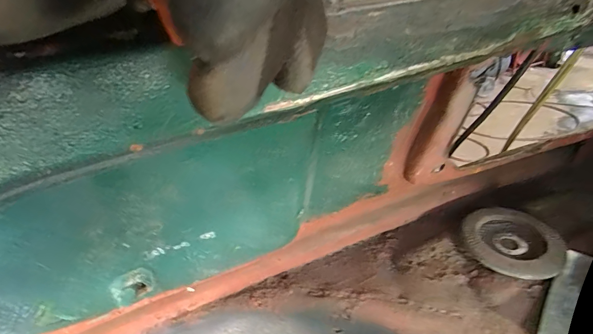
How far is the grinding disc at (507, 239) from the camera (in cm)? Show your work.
Edge pixels: (461, 225), (565, 260)
Actual size ≈ 10.4 cm
Size in pixels = √((565 - 461)² + (260 - 225)²) = 110 px
Focal length ≈ 350 px
Distance from the camera = focal length · actual size / size in pixels = 350 · 10.4 / 110 = 33.1 cm
